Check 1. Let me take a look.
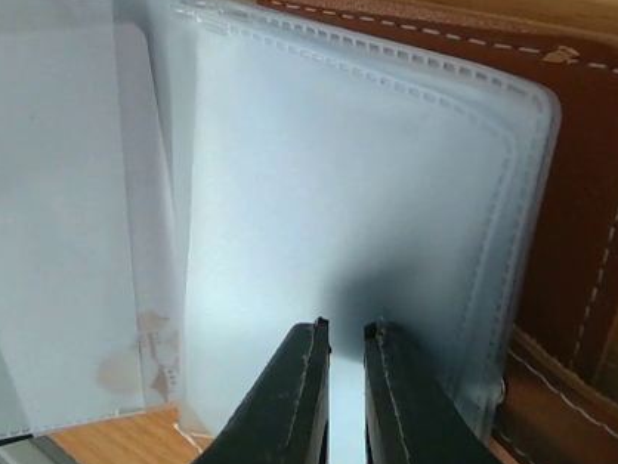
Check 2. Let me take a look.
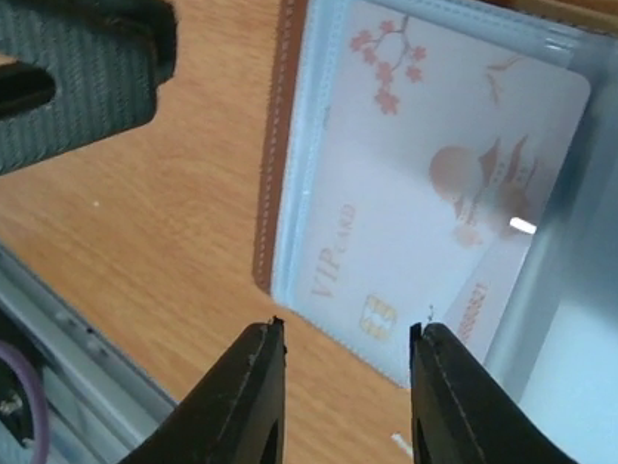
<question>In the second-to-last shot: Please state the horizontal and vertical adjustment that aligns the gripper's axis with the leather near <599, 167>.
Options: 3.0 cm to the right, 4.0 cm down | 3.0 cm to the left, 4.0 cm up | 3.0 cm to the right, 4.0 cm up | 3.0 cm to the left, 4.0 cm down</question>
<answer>3.0 cm to the right, 4.0 cm up</answer>
